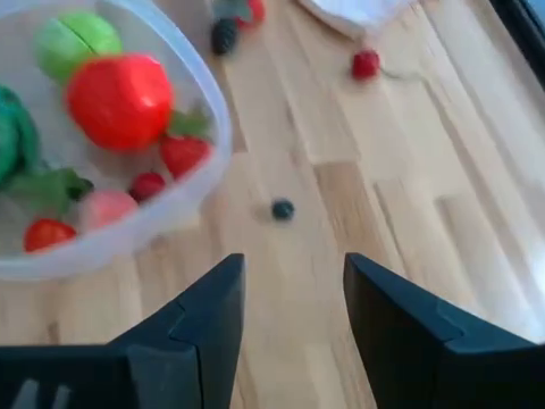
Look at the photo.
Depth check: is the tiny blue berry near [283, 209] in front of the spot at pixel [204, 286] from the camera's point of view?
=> nope
